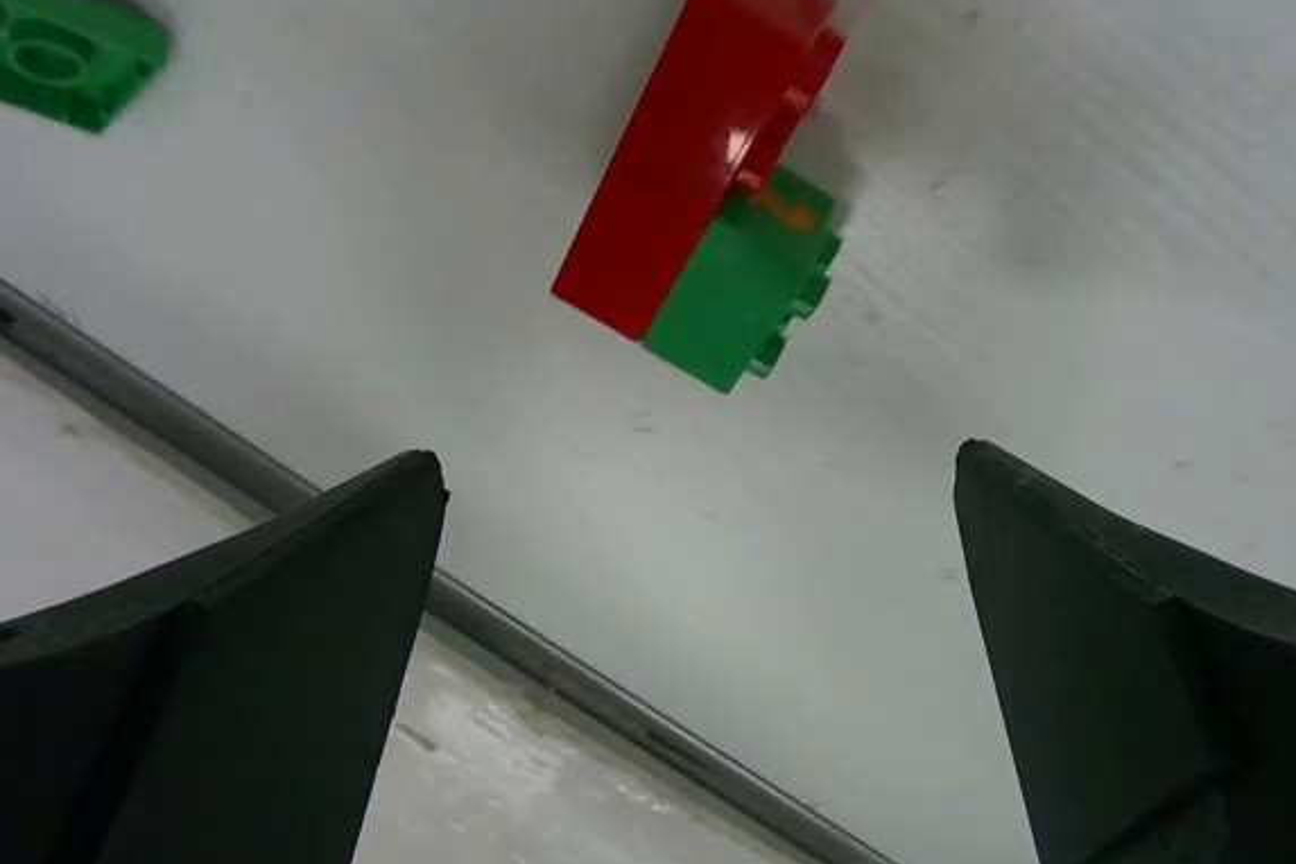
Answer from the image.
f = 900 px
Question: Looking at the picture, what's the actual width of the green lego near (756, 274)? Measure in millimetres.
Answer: ~23 millimetres

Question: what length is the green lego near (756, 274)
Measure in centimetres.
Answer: ~4.2 centimetres

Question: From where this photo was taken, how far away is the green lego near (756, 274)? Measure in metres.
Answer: ~0.154 metres

